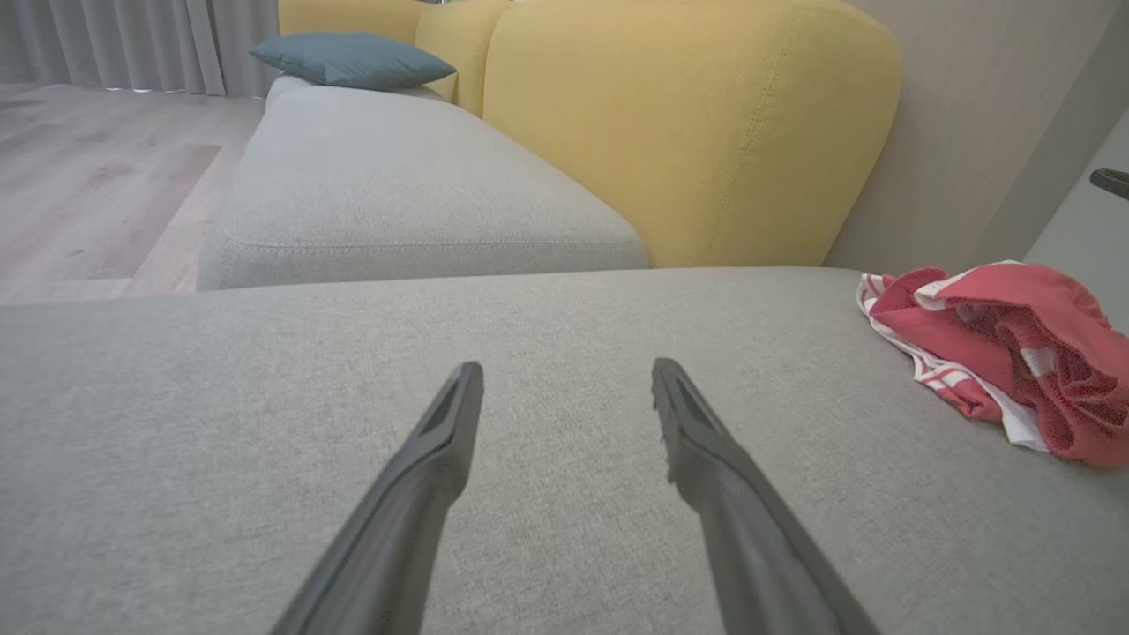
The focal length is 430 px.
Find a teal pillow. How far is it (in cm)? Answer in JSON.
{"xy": [355, 60], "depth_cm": 126.5}
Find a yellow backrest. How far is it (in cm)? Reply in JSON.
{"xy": [707, 107], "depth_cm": 57.3}
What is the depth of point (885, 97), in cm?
57.9
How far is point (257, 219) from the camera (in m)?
0.44
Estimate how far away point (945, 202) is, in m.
0.60
